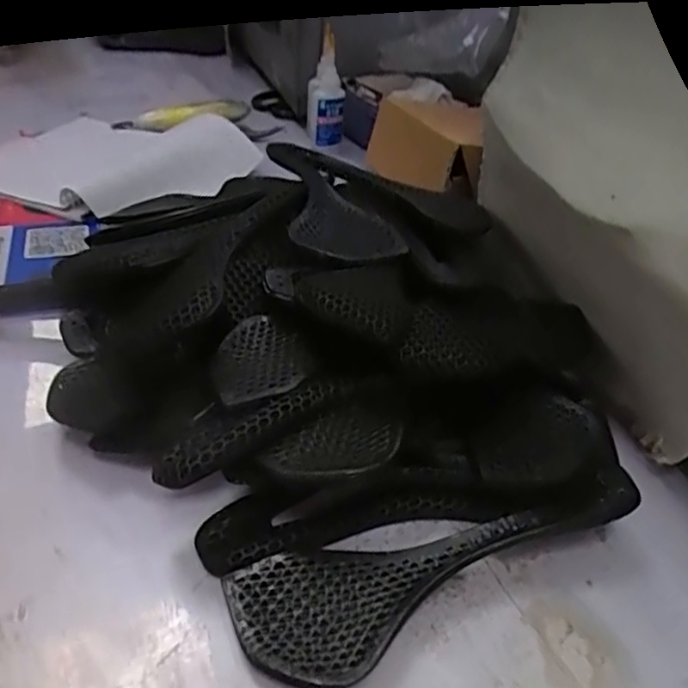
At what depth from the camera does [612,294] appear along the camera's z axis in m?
0.41

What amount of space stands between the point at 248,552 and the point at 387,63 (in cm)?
64.3

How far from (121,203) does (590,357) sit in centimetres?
48.1

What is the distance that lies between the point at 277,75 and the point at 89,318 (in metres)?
0.54

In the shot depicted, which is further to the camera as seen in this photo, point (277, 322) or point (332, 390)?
point (277, 322)

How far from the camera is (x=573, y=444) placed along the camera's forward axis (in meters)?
0.37

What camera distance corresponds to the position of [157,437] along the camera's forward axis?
0.39 meters

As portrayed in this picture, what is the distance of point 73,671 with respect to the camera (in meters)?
0.31

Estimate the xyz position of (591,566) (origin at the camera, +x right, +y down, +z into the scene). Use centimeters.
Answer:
(14.0, 12.6, 36.6)

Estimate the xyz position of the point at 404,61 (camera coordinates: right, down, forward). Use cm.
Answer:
(7.4, -34.5, 78.7)

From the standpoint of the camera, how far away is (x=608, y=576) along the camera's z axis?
14.20 inches

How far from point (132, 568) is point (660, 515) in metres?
0.31

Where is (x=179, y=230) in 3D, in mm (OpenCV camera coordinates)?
(-140, -97, 550)

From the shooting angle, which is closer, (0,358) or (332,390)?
(332,390)

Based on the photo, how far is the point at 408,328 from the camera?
0.38 meters

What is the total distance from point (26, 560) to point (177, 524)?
0.08 metres

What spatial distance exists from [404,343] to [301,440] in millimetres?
80

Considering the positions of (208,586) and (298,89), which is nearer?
(208,586)

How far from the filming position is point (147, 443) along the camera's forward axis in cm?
39.3

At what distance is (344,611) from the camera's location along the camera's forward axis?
12.58 inches

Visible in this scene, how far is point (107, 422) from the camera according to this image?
15.38 inches

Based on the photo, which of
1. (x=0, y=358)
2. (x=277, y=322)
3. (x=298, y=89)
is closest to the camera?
(x=277, y=322)

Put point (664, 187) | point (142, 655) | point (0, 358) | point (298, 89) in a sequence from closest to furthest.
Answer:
point (142, 655) → point (664, 187) → point (0, 358) → point (298, 89)
